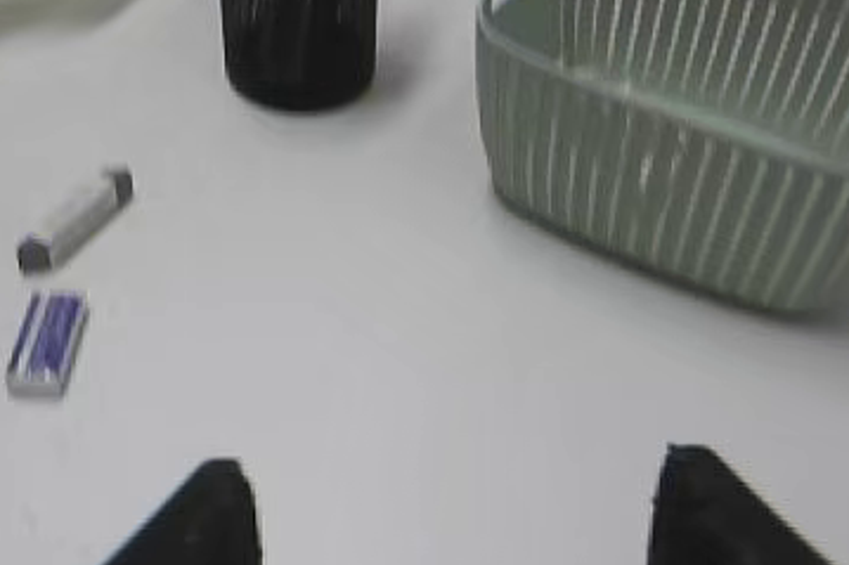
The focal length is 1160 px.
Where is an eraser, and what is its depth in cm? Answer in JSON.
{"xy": [39, 367], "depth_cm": 44.7}
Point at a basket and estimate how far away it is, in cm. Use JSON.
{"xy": [675, 62], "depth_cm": 60.3}
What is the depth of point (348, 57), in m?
0.578
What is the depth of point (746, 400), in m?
0.479
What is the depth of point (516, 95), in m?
0.490
